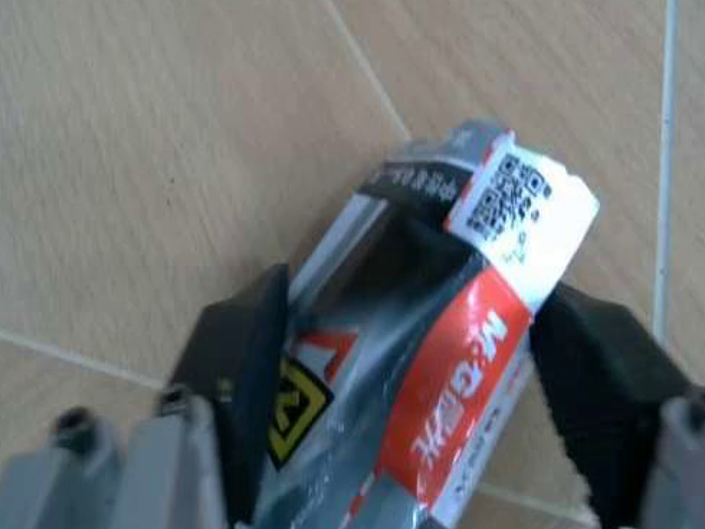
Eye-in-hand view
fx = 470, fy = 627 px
Could you check which is nearer to the camera, the white-red tube at (x=402, y=375) or the surface at (x=43, y=223)?
Options: the surface at (x=43, y=223) | the white-red tube at (x=402, y=375)
the white-red tube at (x=402, y=375)

Next, the distance between the surface at (x=671, y=419) and the white-red tube at (x=402, y=375).
Options: 81mm | 52mm | 192mm | 124mm
52mm

Distance from the surface at (x=43, y=223) to the surface at (x=337, y=473)?
Options: 131mm | 215mm
131mm

How far does the surface at (x=645, y=368) lie from the point of view of this shot?
Options: 92mm | 245mm | 150mm | 56mm
92mm

Find the depth of the surface at (x=396, y=446).
Options: 338mm | 188mm | 105mm | 608mm
105mm

Determine the distance from the surface at (x=35, y=424) to the surface at (x=645, y=368).
Options: 748mm | 360mm | 1552mm | 173mm
173mm

Tell me how far into the scene the surface at (x=394, y=22) sits, measured from the camera.
Options: 109mm | 170mm | 69mm | 265mm
170mm

